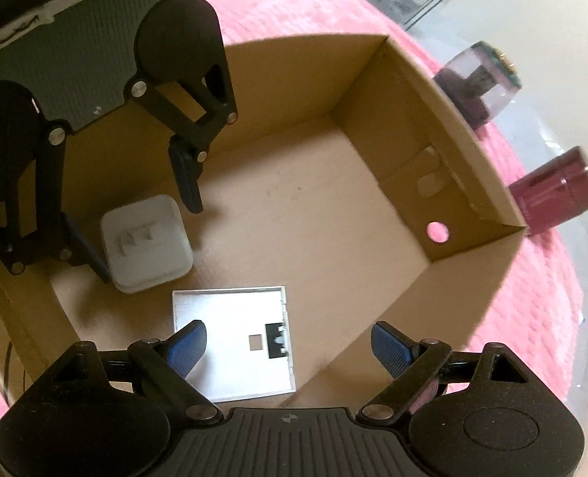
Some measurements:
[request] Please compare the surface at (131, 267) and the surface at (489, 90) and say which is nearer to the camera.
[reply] the surface at (131, 267)
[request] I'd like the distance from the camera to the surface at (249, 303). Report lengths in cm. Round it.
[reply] about 23 centimeters
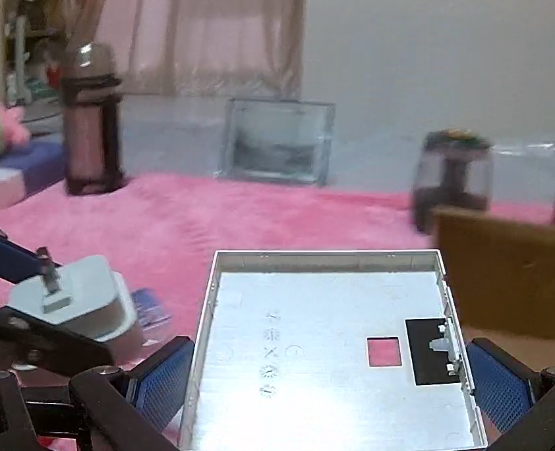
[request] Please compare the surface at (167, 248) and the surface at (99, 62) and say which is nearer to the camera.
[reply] the surface at (167, 248)
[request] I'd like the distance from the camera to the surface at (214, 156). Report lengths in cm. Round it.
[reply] about 115 centimeters
